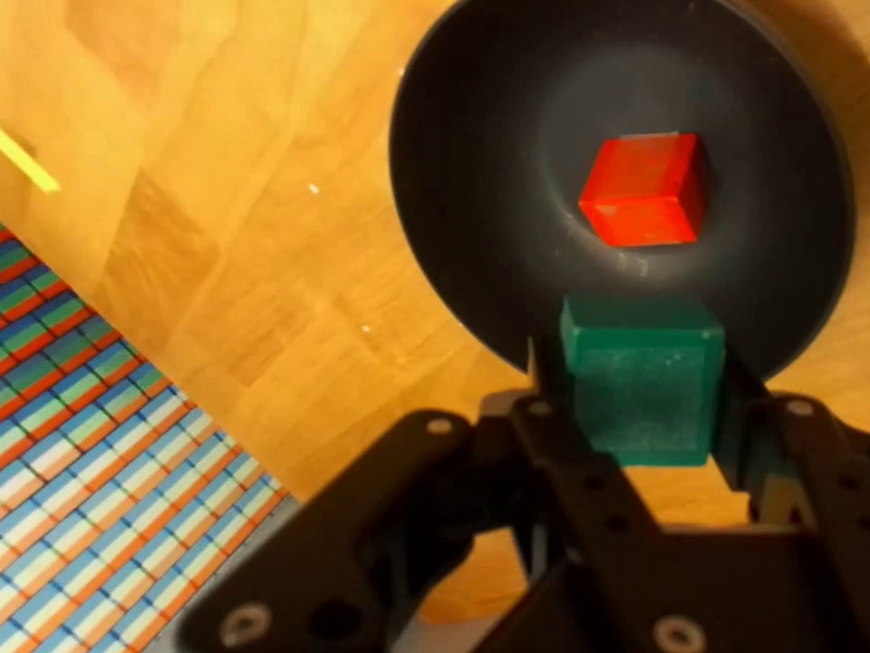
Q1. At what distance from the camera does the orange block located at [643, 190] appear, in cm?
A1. 25.3 centimeters or so.

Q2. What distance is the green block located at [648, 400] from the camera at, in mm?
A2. About 145 millimeters.

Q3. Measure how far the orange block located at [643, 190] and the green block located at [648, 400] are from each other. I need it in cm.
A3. 12.9 centimeters or so.

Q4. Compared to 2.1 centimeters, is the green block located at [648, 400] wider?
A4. yes

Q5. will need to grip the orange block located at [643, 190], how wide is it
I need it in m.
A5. I'd estimate 0.048 meters.

